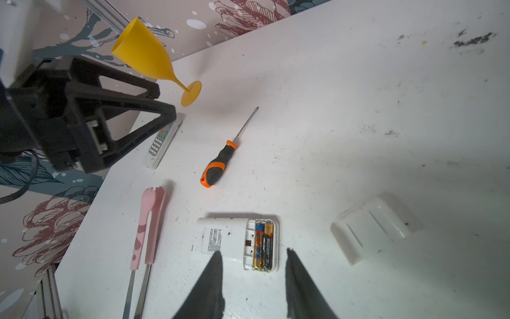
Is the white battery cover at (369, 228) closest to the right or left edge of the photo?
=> right
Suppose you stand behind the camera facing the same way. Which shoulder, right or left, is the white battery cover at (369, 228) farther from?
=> left
